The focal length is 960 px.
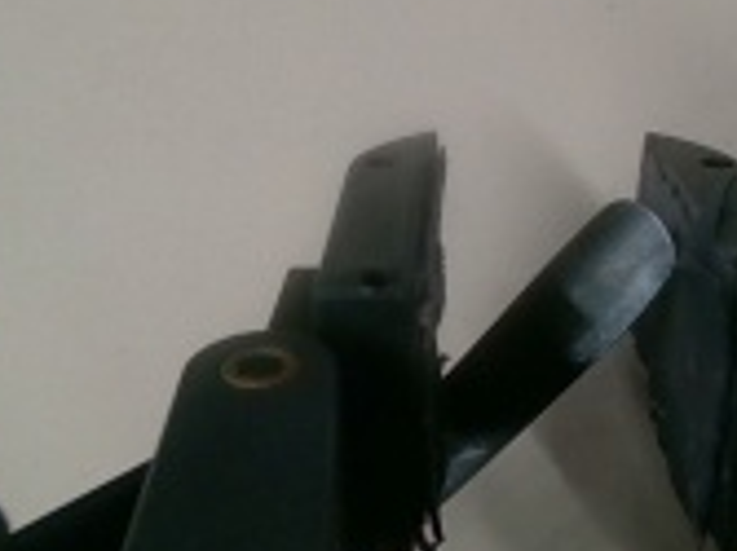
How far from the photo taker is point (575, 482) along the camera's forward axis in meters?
0.114

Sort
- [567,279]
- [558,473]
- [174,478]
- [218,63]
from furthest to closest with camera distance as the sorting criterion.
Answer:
[218,63], [558,473], [567,279], [174,478]

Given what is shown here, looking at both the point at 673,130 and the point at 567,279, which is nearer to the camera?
the point at 567,279

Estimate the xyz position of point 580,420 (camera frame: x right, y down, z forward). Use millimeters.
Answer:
(26, 17, 116)

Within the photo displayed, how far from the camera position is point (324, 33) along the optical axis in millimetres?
154

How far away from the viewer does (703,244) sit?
0.080 metres

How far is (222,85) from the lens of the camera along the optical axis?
0.518ft

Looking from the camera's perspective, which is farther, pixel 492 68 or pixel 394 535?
pixel 492 68

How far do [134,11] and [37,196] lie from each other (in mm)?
38

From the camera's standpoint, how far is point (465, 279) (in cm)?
12.8

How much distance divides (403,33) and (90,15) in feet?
0.213

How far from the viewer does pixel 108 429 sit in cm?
14.3

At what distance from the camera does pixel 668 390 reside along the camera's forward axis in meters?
0.089

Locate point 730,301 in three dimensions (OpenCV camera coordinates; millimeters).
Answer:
(29, 2, 74)

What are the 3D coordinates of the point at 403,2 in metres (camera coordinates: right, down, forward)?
(0.006, -0.044, 0.149)

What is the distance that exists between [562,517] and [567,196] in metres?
0.041

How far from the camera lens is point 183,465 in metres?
0.064

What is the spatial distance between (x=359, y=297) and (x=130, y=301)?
8.1 centimetres

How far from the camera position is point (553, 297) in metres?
0.083

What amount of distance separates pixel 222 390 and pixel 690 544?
6.2 cm

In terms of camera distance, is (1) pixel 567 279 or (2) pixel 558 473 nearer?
(1) pixel 567 279

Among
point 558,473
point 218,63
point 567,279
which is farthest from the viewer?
point 218,63

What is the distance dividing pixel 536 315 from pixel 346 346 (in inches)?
0.68
